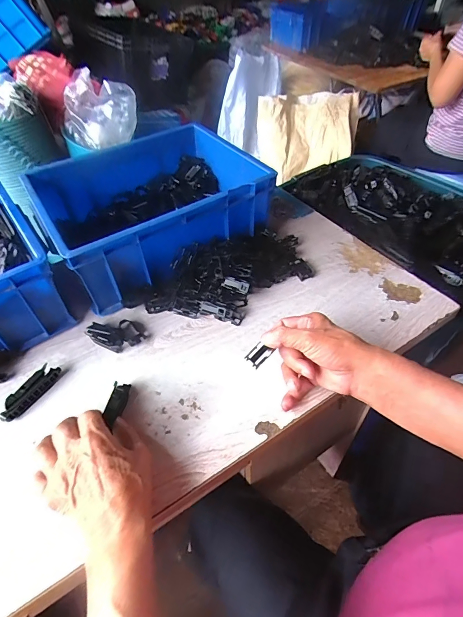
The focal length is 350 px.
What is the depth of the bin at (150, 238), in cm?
60.8
